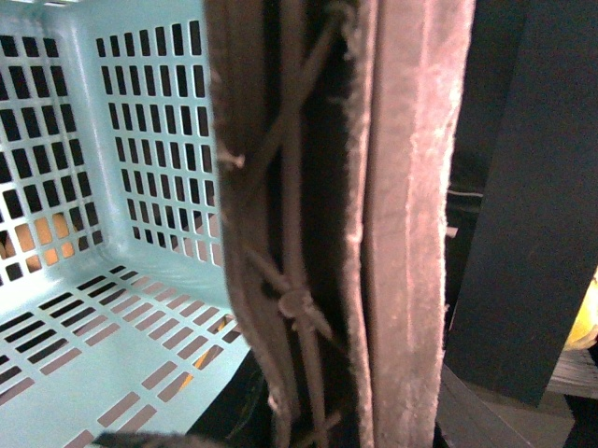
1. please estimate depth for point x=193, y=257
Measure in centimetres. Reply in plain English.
It's about 34 cm away.
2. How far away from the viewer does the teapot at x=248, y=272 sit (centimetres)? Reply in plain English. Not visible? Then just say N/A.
N/A
